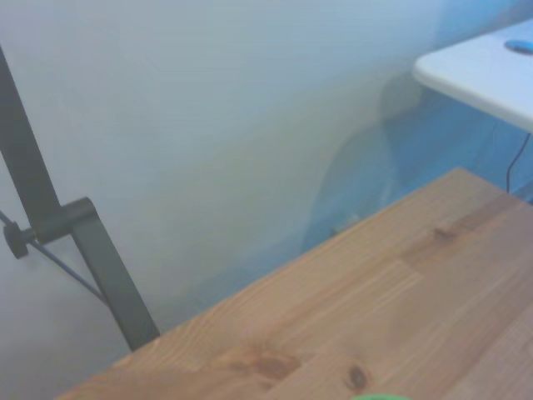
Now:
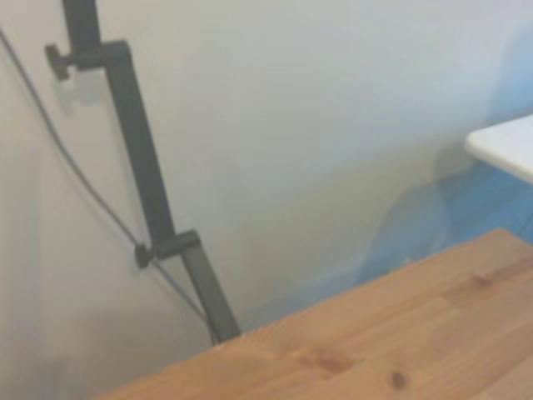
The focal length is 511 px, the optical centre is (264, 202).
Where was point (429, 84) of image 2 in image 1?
[367, 6]
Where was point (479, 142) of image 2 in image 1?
[429, 68]
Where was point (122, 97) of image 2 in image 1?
out of view
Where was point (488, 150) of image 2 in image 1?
[438, 79]
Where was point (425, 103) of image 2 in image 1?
[365, 30]
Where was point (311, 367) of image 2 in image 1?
[246, 374]
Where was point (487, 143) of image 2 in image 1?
[436, 71]
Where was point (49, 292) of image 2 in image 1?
out of view
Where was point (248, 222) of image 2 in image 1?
[169, 186]
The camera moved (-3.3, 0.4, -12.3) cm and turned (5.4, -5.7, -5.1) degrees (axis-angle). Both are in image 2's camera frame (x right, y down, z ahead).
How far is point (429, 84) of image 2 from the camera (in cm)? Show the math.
In image 1: (367, 6)
Lens distortion: small
With the camera's turn undone = (367, 6) rotated by (-5.4, 5.7, 5.1) degrees = (432, 67)
Parallax in y = 67 − 84 = -17 px
Pixels from centre = 67 − 202 = -135 px
Depth = (focal length × move down − pixels from centre × move ahead) / parallax = (511 × 0.4 − (-135) × (-12.3)) / (-17) = (204.4 − 1660.5) / (-17) = -1456.1 / (-17) = 85.7 cm
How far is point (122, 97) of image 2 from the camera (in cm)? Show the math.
In image 1: out of view, so can't triangulate
Depth by eye ≈ 49.1 cm
